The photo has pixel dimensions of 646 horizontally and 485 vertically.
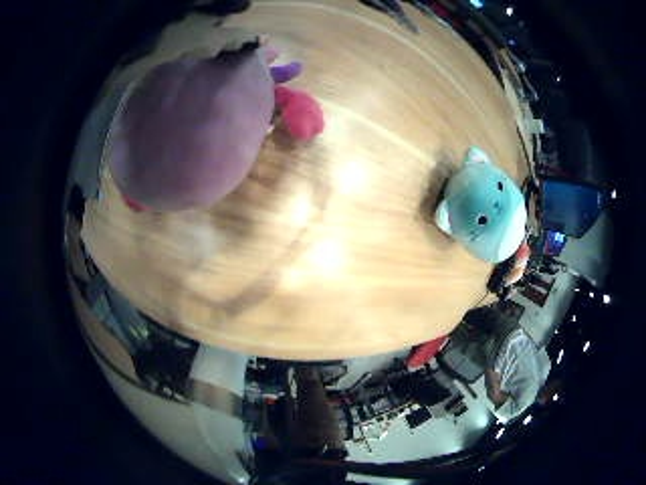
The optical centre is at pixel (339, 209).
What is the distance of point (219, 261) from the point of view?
11.8 cm

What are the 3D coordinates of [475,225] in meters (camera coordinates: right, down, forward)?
(0.131, 0.004, 0.110)

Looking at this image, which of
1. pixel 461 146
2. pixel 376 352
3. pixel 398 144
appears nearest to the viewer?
pixel 398 144

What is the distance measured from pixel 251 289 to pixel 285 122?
14.9 cm

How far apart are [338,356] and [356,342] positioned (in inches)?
1.71

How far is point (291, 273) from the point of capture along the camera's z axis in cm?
13.8

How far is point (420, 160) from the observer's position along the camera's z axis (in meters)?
0.143

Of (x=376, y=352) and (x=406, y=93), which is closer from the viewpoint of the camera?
(x=406, y=93)

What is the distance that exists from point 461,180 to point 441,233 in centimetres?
8.0

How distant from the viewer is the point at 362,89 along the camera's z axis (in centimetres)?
11.2

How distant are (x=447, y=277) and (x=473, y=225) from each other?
141mm

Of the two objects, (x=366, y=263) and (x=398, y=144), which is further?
(x=366, y=263)

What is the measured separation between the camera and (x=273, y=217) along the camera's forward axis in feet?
0.401

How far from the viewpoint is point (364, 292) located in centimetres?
16.5

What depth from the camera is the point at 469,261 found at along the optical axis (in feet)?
0.715

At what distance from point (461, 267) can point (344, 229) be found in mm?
238

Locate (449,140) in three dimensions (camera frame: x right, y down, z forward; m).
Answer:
(0.141, -0.101, 0.147)

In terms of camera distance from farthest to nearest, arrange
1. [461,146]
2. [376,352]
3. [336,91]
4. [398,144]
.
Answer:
1. [376,352]
2. [461,146]
3. [398,144]
4. [336,91]

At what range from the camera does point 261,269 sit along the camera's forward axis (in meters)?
0.130

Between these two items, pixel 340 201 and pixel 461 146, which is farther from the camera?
pixel 461 146

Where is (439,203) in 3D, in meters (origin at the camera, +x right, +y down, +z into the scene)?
(0.126, -0.022, 0.163)

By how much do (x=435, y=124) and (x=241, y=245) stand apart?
0.791ft

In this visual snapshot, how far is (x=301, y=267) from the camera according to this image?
0.457 ft
